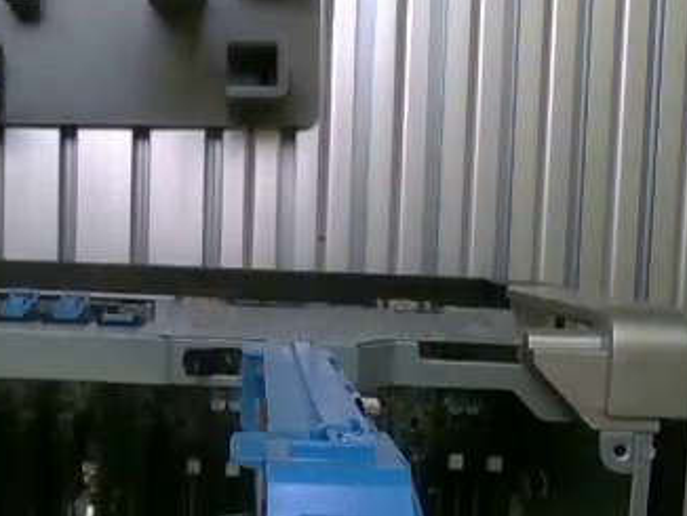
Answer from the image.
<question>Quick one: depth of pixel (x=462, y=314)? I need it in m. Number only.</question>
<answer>0.381</answer>
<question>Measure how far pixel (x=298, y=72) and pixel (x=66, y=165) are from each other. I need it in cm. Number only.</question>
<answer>13.3</answer>
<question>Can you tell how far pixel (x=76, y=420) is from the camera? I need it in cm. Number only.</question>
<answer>42.5</answer>
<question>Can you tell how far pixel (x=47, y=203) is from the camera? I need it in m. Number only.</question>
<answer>0.433</answer>
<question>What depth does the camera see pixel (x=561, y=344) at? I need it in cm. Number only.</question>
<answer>30.7</answer>
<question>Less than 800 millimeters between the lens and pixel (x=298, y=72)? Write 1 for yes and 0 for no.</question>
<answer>1</answer>
